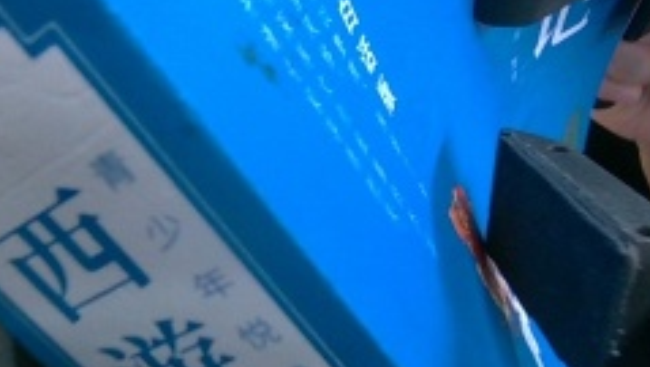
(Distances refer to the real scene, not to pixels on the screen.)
Operator: Can you measure pixel (605,85) to pixel (50,265)?
Robot: About 198 mm
Operator: What's the camera depth reading for pixel (311,267)?
Robot: About 64 mm
Operator: How far away from the viewer does pixel (580,275) sit?
Robot: About 80 mm
Operator: What's nearer the camera in this picture, pixel (36,248) or pixel (520,273)?
Robot: Pixel (36,248)
Operator: Tell me how far into the scene pixel (605,85) sits, measured from the camera.
Robot: About 209 mm
Operator: Guess how far pixel (50,265) is from the lens.
Robot: About 62 mm
